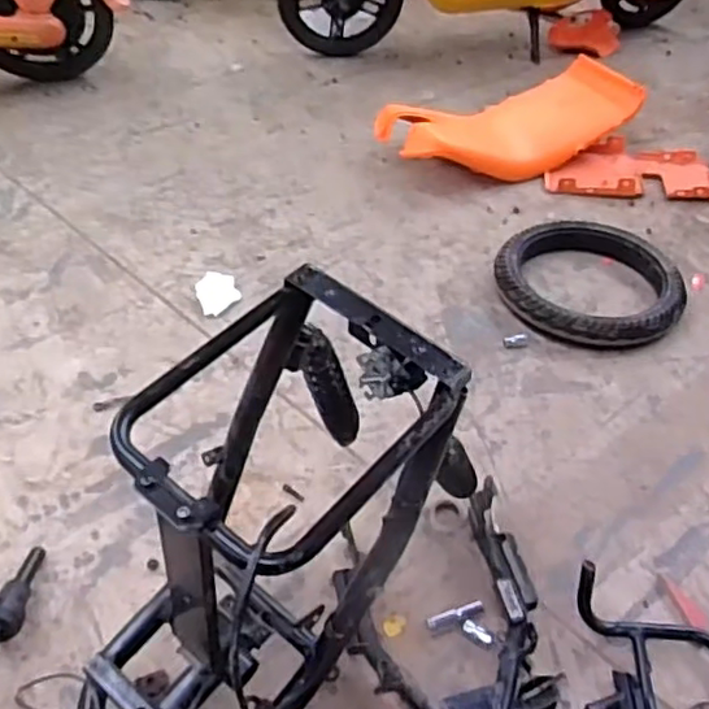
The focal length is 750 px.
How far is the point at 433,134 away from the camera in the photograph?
175.9 cm

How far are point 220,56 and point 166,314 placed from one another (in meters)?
1.192

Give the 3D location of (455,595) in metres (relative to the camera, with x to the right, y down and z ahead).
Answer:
(0.136, 0.321, 1.015)

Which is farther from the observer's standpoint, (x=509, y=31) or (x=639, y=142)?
(x=509, y=31)

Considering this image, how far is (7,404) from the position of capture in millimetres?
1272

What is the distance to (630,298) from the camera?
1479 mm

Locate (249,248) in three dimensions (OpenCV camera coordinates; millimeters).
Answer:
(-217, -223, 1591)

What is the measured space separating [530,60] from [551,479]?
1.690 metres

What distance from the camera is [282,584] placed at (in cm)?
102.3

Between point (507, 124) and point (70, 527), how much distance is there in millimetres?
1362

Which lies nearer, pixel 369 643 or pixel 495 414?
pixel 369 643

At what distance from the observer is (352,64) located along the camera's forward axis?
7.735 feet

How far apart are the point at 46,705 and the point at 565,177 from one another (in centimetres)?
150.1

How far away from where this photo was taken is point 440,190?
1784 millimetres

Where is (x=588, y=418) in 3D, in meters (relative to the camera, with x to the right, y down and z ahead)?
(0.397, 0.108, 1.255)

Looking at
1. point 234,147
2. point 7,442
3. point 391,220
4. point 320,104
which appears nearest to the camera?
point 7,442

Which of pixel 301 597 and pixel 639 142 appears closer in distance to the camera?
pixel 301 597

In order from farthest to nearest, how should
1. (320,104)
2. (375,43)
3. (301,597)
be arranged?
1. (375,43)
2. (320,104)
3. (301,597)

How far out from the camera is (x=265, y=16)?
2.625m

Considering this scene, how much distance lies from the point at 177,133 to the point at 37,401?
961mm

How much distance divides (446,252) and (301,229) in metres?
0.320

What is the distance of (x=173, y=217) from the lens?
1.672 meters

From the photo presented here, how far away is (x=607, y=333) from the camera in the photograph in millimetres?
1342
